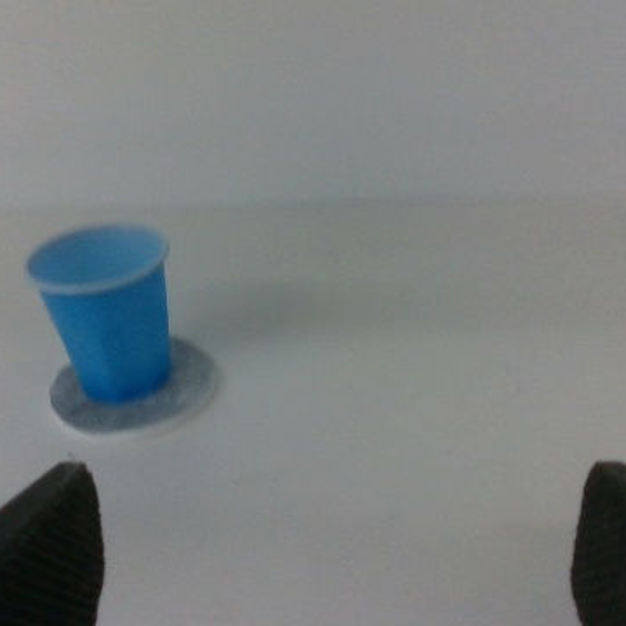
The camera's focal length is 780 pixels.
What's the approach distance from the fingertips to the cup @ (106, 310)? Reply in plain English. Counting only the direction the gripper points, the cup @ (106, 310) is ahead of the jaw tips by 25.0 centimetres.
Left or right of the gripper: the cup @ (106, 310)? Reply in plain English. In this image, the cup @ (106, 310) sits on the gripper's left.
